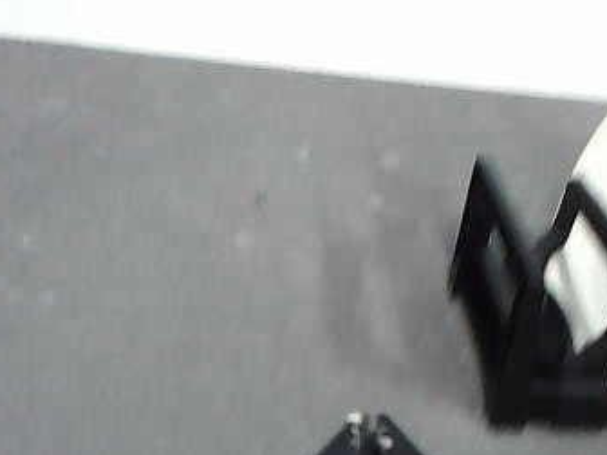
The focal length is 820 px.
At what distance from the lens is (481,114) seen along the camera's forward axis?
73.3 centimetres

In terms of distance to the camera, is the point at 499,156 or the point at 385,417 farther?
the point at 499,156

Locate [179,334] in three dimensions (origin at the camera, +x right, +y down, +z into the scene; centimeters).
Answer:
(-5.9, 5.2, 39.9)

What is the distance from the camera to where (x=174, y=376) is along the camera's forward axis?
37.0cm

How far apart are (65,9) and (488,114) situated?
39.0 centimetres

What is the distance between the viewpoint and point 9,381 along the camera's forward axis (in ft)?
1.174

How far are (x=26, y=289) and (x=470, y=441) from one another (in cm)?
23.1

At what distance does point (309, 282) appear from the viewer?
454mm

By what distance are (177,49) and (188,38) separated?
0.015m

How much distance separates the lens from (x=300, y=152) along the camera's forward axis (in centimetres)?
61.5

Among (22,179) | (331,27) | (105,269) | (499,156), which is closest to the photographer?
(105,269)

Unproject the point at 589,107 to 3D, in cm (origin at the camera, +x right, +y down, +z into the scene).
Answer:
(27.7, -11.7, 78.5)

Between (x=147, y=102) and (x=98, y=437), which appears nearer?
(x=98, y=437)

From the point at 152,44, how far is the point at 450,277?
43.6cm

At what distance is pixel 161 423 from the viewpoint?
34.3cm

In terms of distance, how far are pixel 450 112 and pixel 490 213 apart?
34.4 cm

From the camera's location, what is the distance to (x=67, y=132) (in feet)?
1.968

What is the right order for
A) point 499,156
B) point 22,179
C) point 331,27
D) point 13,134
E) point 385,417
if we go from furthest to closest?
point 331,27
point 499,156
point 13,134
point 22,179
point 385,417

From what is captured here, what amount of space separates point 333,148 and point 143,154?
141mm

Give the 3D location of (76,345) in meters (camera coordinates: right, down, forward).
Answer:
(-0.103, 0.055, 0.384)

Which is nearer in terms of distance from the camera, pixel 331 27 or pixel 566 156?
pixel 566 156

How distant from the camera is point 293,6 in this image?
2.531 ft

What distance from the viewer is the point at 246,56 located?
0.792 m
